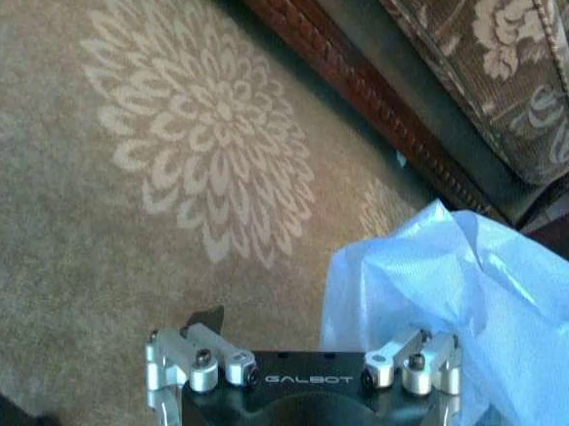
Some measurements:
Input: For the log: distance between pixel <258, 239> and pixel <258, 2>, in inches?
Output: Around 13.6 inches, point to point.
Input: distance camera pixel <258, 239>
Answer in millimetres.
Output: Around 520 millimetres.
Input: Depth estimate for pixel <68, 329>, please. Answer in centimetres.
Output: Estimated at 30.3 centimetres.
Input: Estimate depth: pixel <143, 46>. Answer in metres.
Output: It's roughly 0.497 metres from the lens.
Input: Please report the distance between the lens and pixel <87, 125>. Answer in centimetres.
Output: I'd estimate 39.0 centimetres.
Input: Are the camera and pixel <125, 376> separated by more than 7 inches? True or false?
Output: true
